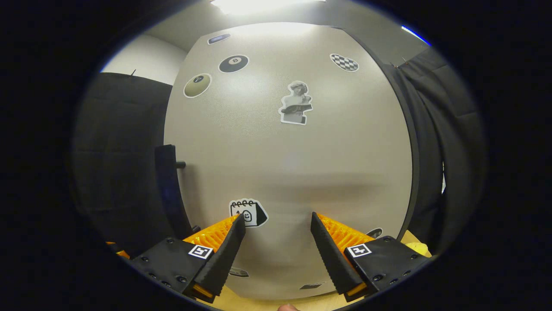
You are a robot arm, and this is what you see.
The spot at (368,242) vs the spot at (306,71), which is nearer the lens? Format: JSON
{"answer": "spot at (368,242)"}

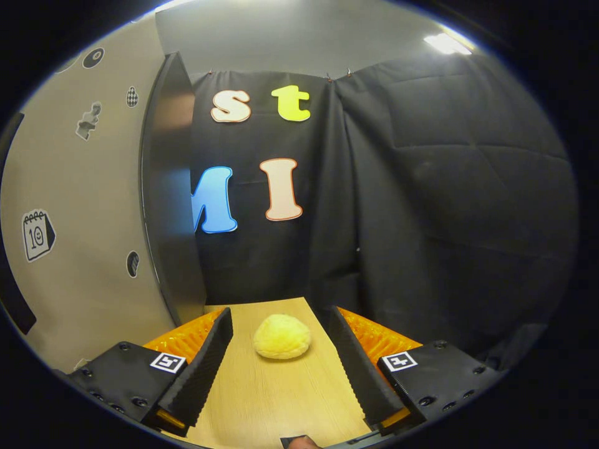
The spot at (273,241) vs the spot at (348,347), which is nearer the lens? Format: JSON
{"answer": "spot at (348,347)"}

